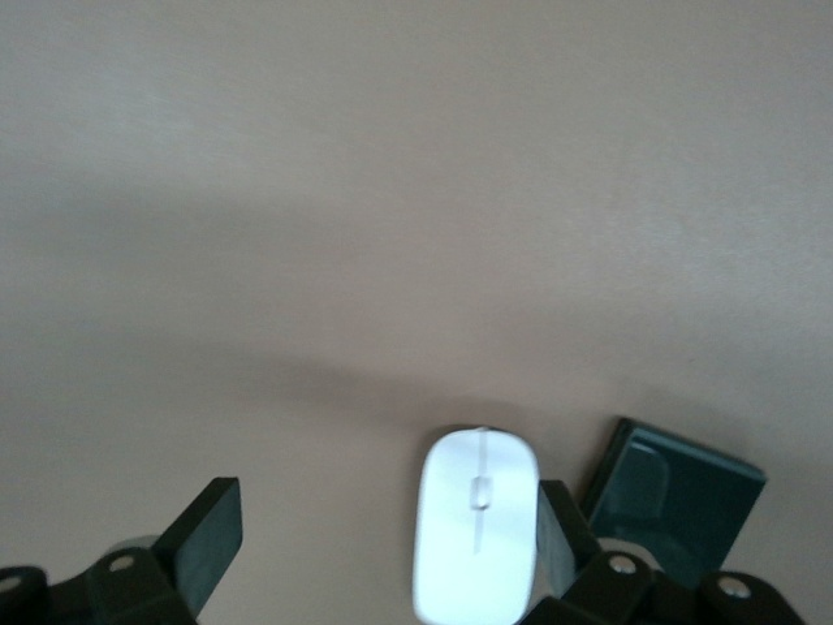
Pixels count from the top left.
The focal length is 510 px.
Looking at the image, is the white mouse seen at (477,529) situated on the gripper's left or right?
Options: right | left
right
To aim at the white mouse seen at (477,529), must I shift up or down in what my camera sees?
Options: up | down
down
